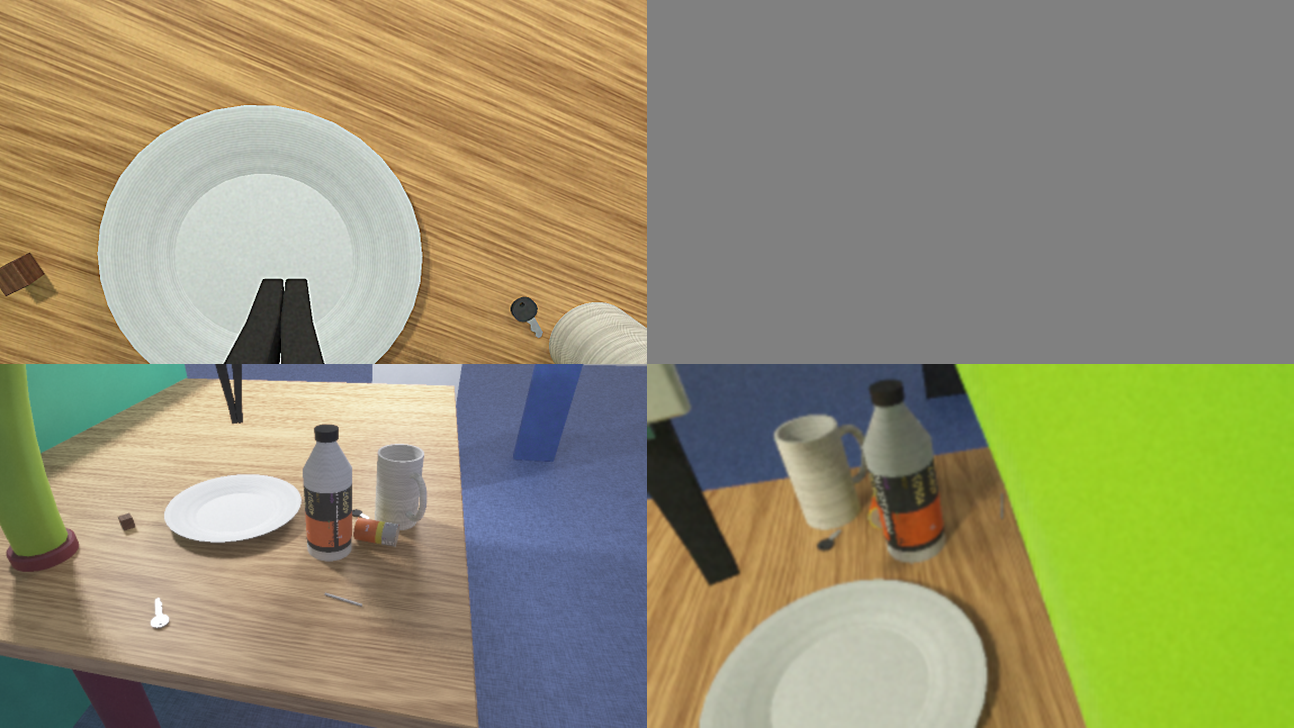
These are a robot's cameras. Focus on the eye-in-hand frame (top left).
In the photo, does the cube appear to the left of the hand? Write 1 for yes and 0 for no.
1
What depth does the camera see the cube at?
28.6 cm
